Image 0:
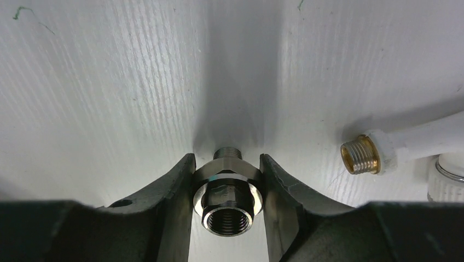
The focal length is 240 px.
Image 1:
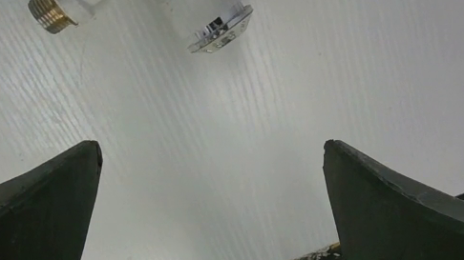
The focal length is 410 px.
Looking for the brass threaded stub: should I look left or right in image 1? left
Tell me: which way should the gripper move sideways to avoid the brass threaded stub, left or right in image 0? left
